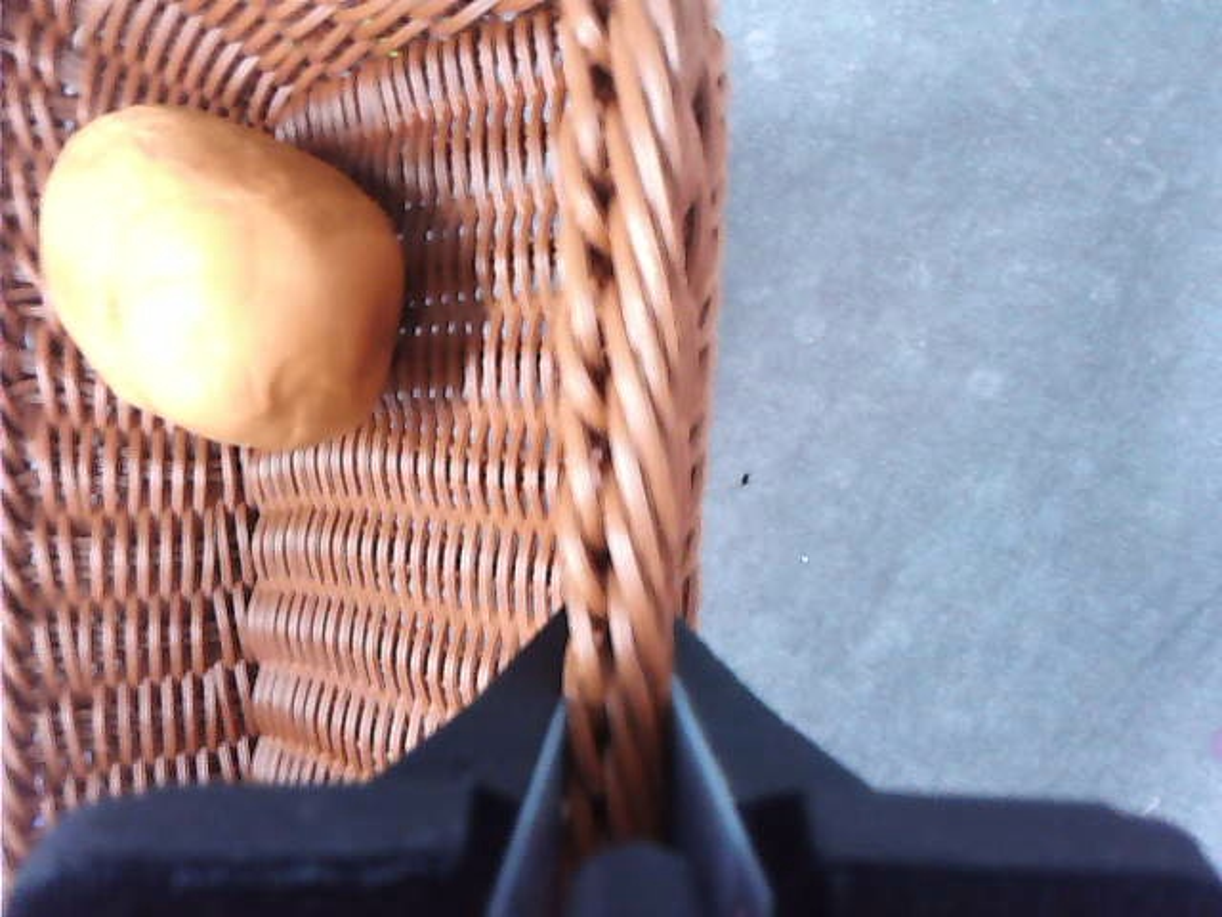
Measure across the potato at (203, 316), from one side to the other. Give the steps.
Physical size ≈ 5.6 cm
Edge pixels: (170, 418), (265, 134)
Size in pixels = √((265 - 170)² + (418 - 134)²) = 299 px
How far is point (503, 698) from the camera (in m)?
0.097
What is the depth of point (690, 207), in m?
0.098
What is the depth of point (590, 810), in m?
0.093
